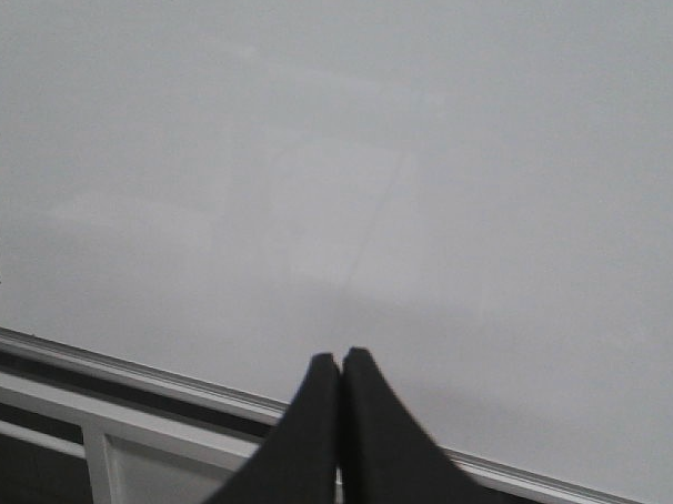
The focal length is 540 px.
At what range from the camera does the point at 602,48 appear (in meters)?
0.235

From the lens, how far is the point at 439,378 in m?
0.320

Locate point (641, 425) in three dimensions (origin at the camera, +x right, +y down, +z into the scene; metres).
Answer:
(0.167, 0.095, 0.301)

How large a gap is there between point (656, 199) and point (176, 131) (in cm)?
24.6

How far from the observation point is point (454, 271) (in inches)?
11.50

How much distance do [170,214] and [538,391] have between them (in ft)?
0.770

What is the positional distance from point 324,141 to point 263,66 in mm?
48

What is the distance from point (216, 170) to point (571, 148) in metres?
0.184

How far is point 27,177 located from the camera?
0.339 metres

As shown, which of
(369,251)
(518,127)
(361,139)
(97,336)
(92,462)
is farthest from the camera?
(92,462)

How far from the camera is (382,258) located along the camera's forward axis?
30.0cm

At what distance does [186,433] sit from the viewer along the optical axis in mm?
398

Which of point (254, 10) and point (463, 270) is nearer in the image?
point (254, 10)

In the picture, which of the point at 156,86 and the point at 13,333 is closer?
the point at 156,86

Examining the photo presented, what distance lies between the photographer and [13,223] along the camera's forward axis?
35.8 centimetres

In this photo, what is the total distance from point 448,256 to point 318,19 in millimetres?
136

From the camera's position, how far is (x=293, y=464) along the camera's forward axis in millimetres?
73

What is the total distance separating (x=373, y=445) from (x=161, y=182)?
0.270 metres

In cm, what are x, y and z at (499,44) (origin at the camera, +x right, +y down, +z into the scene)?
(7.3, -9.3, 24.4)

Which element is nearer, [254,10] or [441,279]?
[254,10]

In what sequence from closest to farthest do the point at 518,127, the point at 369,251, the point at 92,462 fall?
1. the point at 518,127
2. the point at 369,251
3. the point at 92,462

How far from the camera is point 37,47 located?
0.302 metres

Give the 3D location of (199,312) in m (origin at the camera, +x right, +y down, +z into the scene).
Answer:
(-0.087, 0.038, 0.348)
